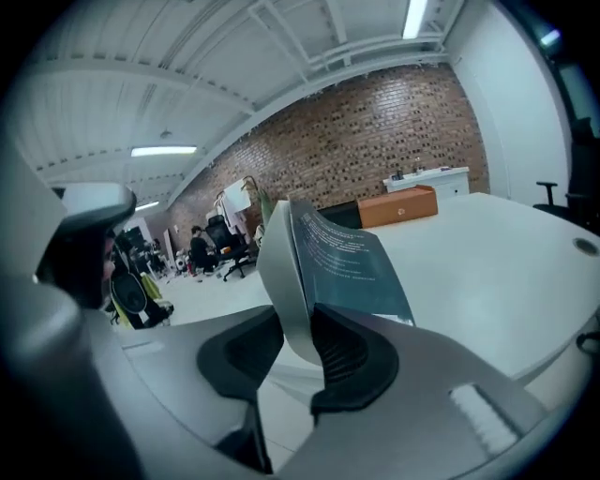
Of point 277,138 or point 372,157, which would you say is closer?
point 372,157

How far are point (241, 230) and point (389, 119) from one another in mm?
2887

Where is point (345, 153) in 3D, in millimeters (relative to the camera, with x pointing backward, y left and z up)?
(-1776, -633, 1152)

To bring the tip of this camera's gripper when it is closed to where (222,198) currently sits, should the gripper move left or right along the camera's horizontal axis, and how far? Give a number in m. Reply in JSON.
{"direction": "left", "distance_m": 1.327}

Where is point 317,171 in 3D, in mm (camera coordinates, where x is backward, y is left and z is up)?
(-2018, -257, 969)

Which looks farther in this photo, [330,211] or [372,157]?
[372,157]

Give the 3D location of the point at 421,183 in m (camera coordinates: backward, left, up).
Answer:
(-1.202, -1.305, 0.562)

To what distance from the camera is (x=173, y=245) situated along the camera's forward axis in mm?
5077

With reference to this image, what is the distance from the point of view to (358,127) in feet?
5.167

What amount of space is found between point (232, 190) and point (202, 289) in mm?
1859

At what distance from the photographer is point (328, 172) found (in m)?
1.967

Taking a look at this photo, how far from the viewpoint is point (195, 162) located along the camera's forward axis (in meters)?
2.858

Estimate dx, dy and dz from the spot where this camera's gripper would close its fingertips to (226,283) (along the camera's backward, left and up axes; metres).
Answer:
(-2.025, 1.218, -0.747)

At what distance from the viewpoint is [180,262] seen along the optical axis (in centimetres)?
418.4

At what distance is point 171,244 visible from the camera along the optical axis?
5.038 m

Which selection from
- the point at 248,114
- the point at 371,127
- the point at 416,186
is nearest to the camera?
the point at 416,186

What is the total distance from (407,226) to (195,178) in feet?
14.090

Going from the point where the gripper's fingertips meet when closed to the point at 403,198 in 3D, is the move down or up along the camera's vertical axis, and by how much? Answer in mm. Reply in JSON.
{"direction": "up", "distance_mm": 156}

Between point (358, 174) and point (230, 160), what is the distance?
7.952 ft

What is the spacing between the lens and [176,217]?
412.2cm

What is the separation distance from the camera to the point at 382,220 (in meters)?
0.375

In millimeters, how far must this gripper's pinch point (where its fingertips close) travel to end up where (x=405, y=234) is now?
299

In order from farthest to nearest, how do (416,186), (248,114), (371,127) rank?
1. (248,114)
2. (371,127)
3. (416,186)

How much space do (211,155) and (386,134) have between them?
334.2cm

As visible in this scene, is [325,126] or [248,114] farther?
[248,114]

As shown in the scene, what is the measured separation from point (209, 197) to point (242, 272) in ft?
7.261

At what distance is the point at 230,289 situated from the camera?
192.6 cm
